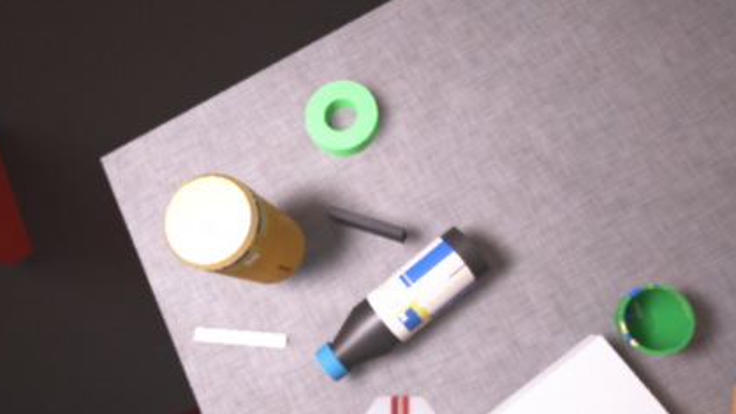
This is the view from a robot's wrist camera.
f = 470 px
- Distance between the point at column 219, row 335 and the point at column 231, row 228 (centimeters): 15 cm
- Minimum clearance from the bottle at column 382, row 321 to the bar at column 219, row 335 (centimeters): 4 cm
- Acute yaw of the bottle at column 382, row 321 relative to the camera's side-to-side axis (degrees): 39 deg
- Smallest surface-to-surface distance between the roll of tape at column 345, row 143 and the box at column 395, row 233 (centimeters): 5 cm
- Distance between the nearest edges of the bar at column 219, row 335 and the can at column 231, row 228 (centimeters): 4 cm
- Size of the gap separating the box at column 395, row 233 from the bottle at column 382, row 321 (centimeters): 2 cm
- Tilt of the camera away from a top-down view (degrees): 16 deg
